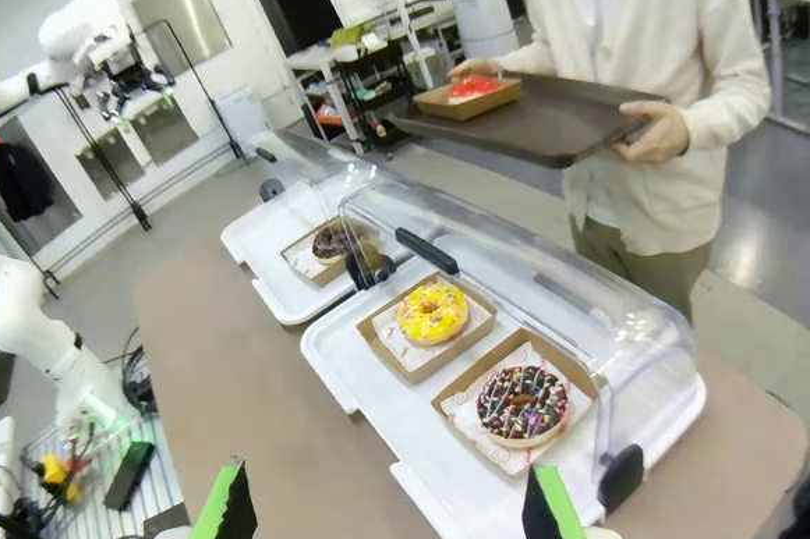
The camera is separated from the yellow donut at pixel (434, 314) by 63 centimetres.
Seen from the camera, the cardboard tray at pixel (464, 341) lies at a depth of 60 centimetres.
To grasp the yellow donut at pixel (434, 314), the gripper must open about 9 centimetres.
